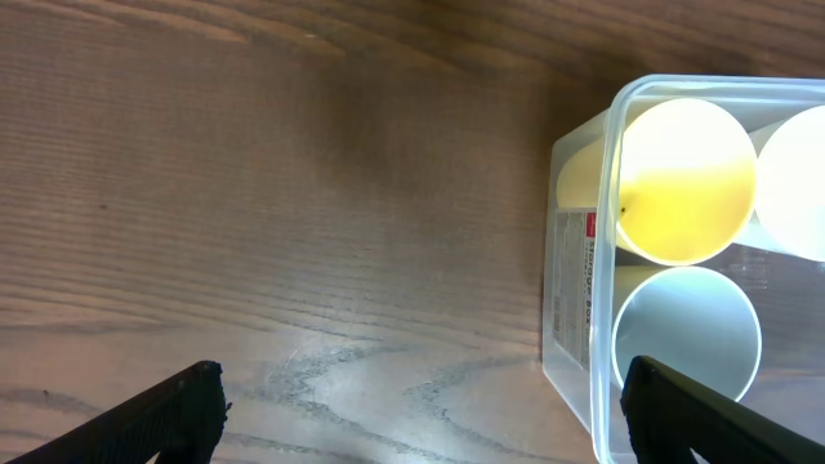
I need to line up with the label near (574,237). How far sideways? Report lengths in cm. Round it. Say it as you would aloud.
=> Nine centimetres right
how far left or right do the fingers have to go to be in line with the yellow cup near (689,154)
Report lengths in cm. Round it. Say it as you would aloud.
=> Fifteen centimetres right
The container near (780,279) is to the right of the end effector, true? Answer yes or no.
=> Yes
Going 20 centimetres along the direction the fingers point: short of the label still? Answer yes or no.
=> No
